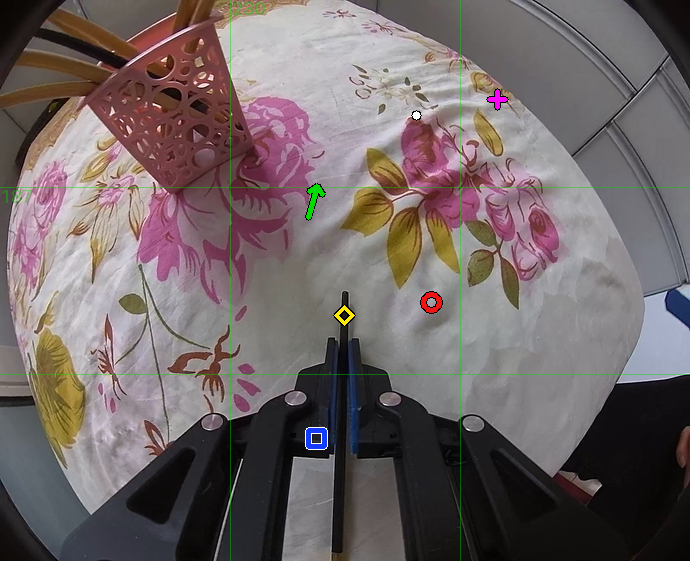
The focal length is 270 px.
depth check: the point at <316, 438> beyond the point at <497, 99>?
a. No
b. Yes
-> a.
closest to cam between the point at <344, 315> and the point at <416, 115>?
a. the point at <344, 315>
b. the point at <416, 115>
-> a.
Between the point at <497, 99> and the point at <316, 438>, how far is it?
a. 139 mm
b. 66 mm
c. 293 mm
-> c.
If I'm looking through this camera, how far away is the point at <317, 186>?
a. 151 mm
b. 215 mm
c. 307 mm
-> a.
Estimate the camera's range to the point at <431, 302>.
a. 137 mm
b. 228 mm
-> a.
